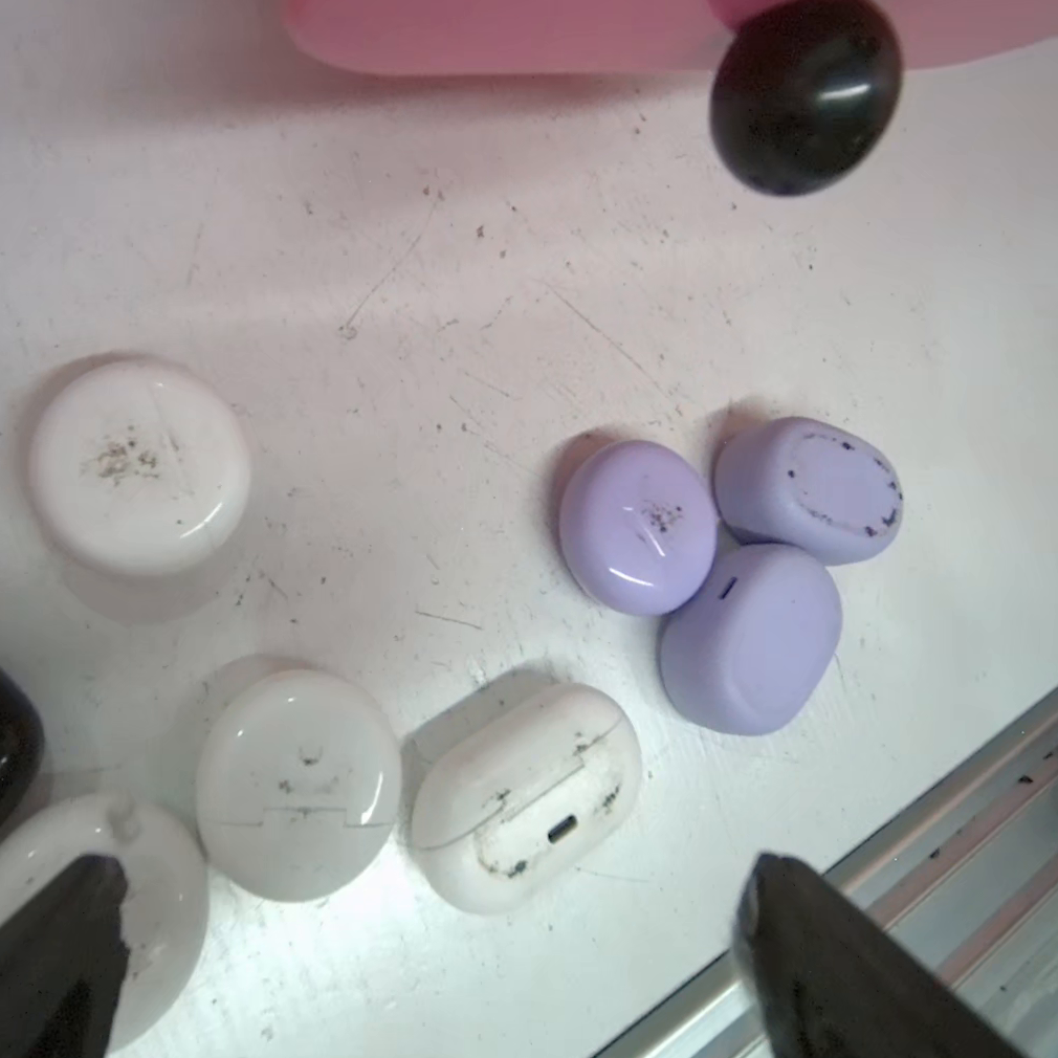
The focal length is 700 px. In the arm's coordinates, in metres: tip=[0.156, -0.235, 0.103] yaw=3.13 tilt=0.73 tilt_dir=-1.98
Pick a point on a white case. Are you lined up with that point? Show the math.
White case: at (176, 897)
Where the gripper would land if lowered straight down: (331, 797)
Error right in the image: about -0.033 m
Error up in the image: about -0.018 m
Image right, in the arm's axes = (cos(yaw), sin(yaw)) = (cos(3.13), sin(3.13)) = (-1.000, 0.012)
Image up, in the arm's axes = (-sin(yaw), cos(yaw)) = (-0.012, -1.000)
Move = error right * image right + error up * image up = -0.033 * (-1.000, 0.012) + (-0.018) * (-0.012, -1.000) = (0.033, 0.018) m
New position = tip + move = (0.156, -0.235) + (0.033, 0.018) = (0.189, -0.217) m
Length of the move = sqrt(0.033^2 + 0.018^2) = 0.038 m
Lined up (within 0.02 m)? 0.038 >= 0.02, so no
